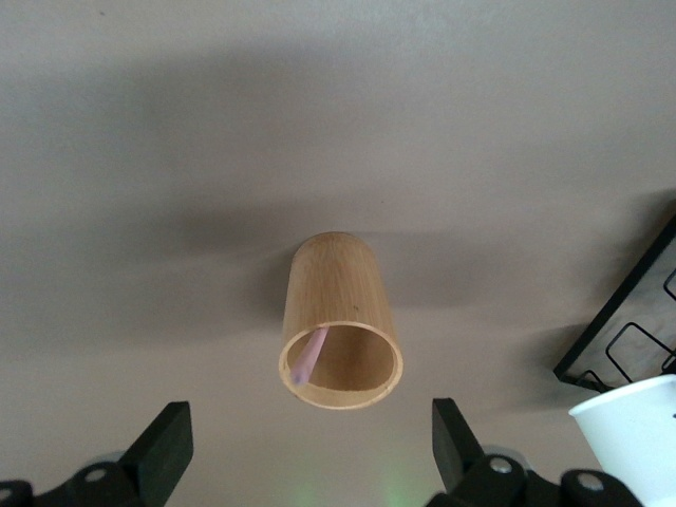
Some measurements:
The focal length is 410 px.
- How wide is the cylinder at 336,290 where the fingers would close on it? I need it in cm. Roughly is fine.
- I'd put it at 8 cm.
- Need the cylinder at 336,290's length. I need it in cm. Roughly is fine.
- Roughly 14 cm.
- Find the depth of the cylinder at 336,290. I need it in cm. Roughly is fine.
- I'd say 29 cm.
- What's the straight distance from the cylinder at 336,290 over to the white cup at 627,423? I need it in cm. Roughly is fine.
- Close to 26 cm.
